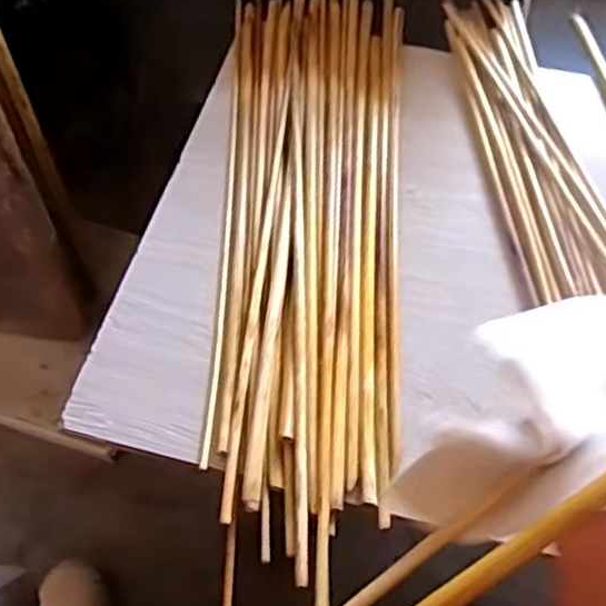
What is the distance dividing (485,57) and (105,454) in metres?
0.585

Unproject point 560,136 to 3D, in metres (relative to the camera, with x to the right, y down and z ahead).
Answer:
(0.225, -0.143, 0.687)

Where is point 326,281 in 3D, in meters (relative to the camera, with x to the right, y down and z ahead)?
(0.019, -0.015, 0.621)

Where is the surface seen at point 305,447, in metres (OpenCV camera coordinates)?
(0.002, 0.105, 0.552)

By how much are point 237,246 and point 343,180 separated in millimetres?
106

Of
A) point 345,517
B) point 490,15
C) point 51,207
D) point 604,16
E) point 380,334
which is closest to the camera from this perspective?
point 345,517

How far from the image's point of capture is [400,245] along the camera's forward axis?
0.652 m

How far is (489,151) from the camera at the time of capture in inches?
26.84

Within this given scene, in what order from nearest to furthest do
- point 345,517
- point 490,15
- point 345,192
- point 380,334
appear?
point 345,517 < point 380,334 < point 345,192 < point 490,15

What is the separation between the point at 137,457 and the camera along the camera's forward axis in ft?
2.957

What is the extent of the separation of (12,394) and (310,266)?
506mm

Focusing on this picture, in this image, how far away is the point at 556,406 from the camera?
0.338 metres

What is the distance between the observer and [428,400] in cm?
58.2

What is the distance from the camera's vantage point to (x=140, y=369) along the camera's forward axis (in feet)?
2.029

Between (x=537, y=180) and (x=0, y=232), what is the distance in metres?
0.564

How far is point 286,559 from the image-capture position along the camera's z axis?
525 millimetres

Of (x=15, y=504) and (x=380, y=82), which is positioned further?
(x=15, y=504)

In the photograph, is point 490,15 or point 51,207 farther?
point 51,207

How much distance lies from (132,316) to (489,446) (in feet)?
1.230

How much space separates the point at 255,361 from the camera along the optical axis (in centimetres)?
59.5

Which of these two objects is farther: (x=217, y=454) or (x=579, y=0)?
(x=579, y=0)

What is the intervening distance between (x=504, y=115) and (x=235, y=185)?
244mm

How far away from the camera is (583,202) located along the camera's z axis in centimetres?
65.1
